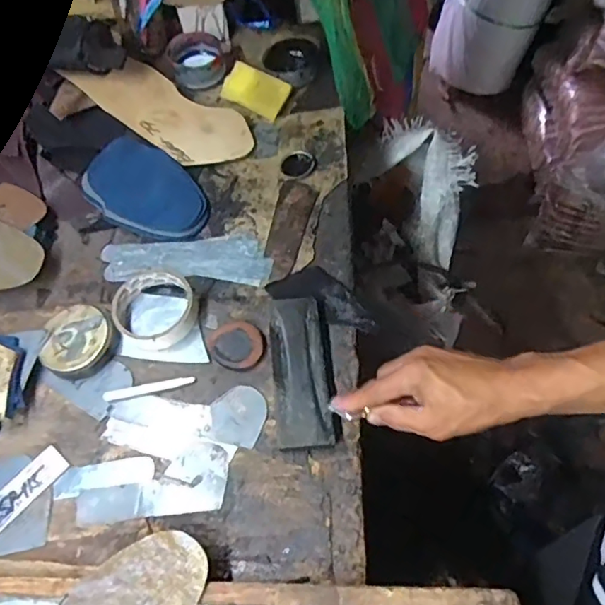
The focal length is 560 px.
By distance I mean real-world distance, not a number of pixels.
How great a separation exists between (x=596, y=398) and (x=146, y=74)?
0.637 metres

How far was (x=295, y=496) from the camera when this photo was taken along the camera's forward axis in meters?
0.487

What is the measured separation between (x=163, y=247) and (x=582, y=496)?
3.655 ft

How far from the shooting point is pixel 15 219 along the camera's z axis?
65.7 cm

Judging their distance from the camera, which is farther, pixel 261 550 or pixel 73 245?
pixel 73 245

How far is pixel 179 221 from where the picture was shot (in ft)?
2.170

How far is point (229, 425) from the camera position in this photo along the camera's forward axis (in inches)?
20.69

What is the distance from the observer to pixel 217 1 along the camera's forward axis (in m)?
0.769

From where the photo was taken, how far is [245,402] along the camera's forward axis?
1.757ft

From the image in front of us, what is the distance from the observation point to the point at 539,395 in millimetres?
419

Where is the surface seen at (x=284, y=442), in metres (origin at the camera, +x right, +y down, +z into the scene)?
(-0.016, 0.125, 0.498)

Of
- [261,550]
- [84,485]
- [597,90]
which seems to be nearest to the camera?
[261,550]

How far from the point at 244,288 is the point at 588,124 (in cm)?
125.5

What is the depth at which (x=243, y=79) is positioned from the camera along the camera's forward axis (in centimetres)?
73.6

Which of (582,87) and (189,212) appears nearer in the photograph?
(189,212)

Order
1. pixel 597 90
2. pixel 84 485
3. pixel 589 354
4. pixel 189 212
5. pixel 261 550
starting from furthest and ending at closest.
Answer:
pixel 597 90
pixel 189 212
pixel 84 485
pixel 261 550
pixel 589 354

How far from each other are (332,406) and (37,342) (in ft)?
1.011

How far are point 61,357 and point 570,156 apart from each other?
1355mm

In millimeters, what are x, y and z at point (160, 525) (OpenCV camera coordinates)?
(-125, 196, 490)

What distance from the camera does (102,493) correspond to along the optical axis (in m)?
0.512

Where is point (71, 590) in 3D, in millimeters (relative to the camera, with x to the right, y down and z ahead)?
(-187, 233, 451)

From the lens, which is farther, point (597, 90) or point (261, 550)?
point (597, 90)

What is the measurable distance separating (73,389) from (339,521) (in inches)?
11.61
